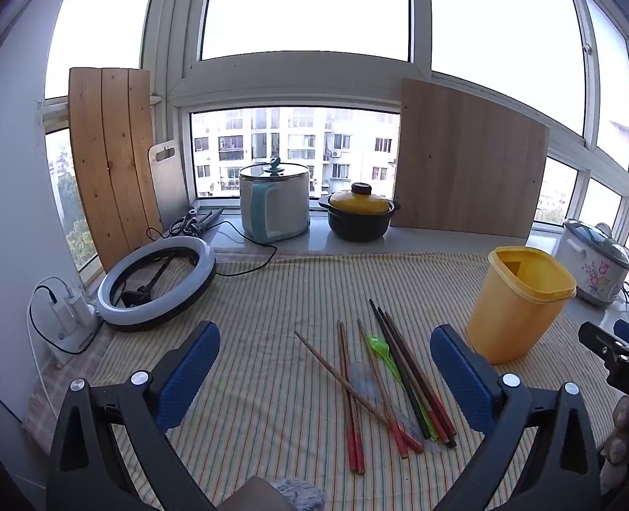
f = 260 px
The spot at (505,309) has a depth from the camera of 245mm.
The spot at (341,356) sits 313mm from the camera.
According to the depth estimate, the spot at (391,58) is 508mm from the camera.
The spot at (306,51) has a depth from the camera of 505mm.
